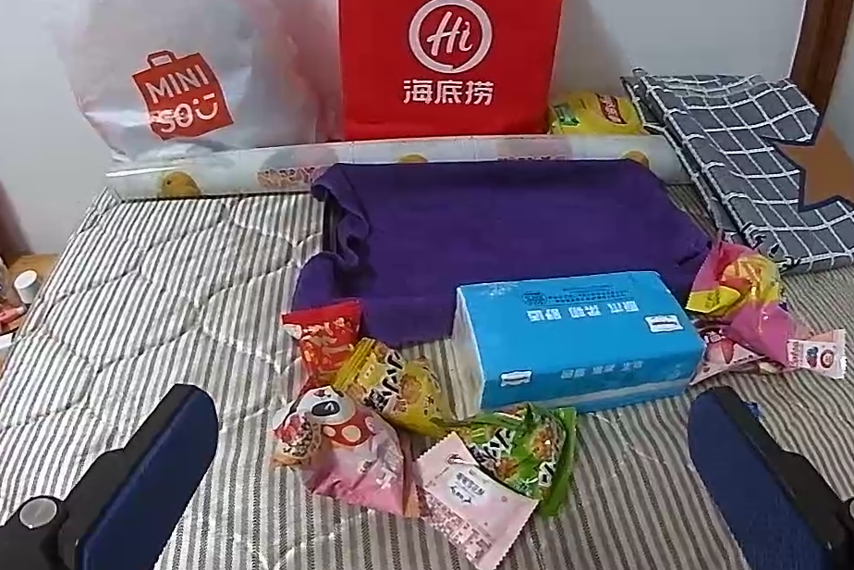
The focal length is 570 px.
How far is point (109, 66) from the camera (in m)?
0.482
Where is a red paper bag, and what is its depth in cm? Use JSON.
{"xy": [450, 5], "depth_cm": 54.4}
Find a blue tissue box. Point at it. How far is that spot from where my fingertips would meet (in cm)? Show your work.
Where the fingertips would meet: pixel (453, 374), depth ~ 13.1 cm
Blue tissue box: pixel (589, 343), depth ~ 34.3 cm
Ahead = object depth - fingertip depth = 34.3 - 13.1 = 21.2 cm
Right of the fingertips ~ 8.5 cm
Down from the fingertips ~ 3.9 cm
Straight-line distance = sqrt(ahead**2 + right**2 + down**2) = sqrt(21.2**2 + 8.5**2 + 3.9**2) = 23.2 cm
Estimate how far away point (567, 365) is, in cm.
33.3
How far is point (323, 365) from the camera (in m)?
0.357
